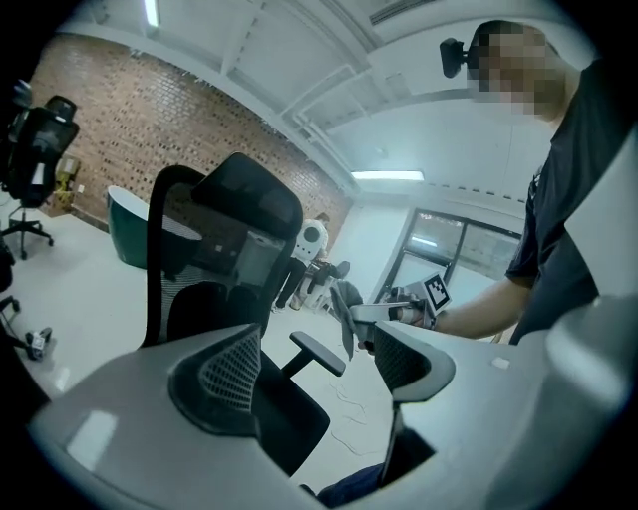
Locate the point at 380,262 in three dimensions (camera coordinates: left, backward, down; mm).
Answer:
(-1117, -2629, 172)

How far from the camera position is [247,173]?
1.187 ft

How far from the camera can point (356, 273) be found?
2.877m

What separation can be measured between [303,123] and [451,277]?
3.328 metres

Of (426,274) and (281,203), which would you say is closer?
(281,203)

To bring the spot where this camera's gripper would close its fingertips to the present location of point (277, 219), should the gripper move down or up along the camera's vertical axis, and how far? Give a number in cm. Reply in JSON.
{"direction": "up", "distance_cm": 16.5}

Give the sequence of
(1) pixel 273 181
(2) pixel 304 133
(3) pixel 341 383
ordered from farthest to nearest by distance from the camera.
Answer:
(2) pixel 304 133 > (3) pixel 341 383 > (1) pixel 273 181

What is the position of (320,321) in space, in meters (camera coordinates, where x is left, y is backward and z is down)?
(-0.025, -2.425, 1.161)

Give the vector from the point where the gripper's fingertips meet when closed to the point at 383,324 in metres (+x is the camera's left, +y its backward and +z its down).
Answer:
(-0.040, 0.009, -0.001)

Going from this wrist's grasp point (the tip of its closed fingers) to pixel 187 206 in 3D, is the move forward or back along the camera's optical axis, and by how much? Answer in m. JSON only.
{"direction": "forward", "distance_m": 0.182}

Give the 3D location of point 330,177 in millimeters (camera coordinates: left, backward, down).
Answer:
(-236, -2912, -1559)

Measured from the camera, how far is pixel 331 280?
2621mm

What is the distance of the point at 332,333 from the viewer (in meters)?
2.184

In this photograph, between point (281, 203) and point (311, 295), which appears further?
point (311, 295)

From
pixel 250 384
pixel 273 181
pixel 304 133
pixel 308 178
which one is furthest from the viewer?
pixel 308 178

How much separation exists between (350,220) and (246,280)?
314.7 centimetres

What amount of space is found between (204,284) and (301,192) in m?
2.561

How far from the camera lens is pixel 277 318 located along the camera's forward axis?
1.886 meters

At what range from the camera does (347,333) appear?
0.204 m

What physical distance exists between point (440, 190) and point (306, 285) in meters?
3.014

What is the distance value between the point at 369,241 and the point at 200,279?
2.887 metres

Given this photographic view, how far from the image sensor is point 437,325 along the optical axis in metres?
0.198

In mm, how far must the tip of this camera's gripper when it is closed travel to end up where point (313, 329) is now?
2220

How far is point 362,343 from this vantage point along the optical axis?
204 mm

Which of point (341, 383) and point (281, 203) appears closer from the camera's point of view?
point (281, 203)

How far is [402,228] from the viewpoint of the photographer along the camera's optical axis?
253.7 centimetres

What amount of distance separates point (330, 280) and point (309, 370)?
1.558m
